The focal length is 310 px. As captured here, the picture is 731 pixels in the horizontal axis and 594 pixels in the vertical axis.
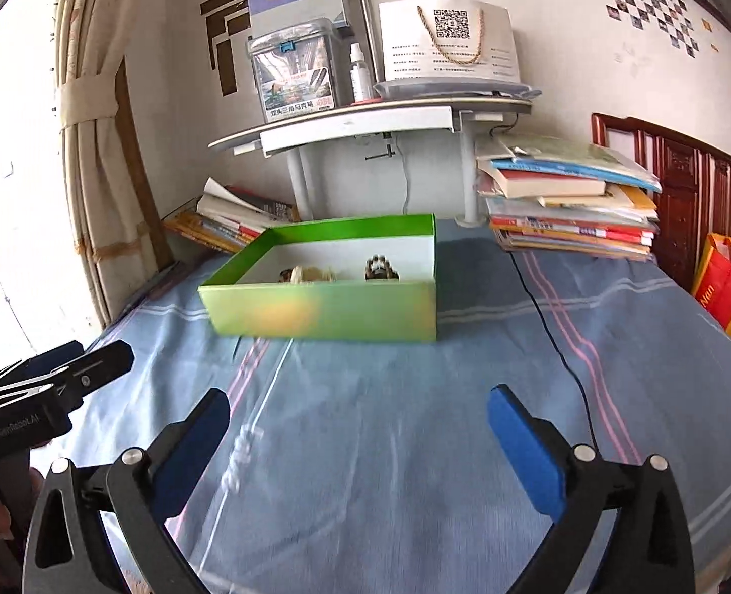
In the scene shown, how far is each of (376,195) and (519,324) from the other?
459 millimetres

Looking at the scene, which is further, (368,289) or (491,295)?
(491,295)

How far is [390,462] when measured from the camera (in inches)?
8.02

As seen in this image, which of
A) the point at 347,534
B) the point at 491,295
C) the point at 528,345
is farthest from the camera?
the point at 491,295

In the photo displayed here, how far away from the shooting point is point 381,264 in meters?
0.394

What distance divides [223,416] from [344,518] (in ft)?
0.434

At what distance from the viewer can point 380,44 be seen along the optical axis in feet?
1.523

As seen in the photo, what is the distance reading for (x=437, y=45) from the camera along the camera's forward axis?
377 millimetres

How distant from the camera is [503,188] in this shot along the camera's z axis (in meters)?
0.391

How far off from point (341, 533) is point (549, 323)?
290mm

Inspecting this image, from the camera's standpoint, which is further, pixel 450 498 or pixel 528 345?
pixel 528 345

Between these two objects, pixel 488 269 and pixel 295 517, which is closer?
pixel 295 517

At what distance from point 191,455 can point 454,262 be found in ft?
1.408

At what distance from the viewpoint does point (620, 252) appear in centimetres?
37.5

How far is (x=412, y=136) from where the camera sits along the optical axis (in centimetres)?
57.6

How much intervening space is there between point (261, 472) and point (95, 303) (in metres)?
0.488

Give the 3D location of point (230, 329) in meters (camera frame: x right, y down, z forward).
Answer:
(-0.170, 0.041, 0.362)

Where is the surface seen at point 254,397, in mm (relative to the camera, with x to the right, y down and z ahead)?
(-108, 98, 276)

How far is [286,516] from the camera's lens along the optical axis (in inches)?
6.75

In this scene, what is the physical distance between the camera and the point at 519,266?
1.339 feet

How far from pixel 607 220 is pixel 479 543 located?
1.525ft

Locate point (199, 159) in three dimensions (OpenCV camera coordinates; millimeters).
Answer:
(-419, -349, 647)

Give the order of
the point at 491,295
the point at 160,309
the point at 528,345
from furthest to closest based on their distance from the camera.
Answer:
the point at 160,309 → the point at 491,295 → the point at 528,345
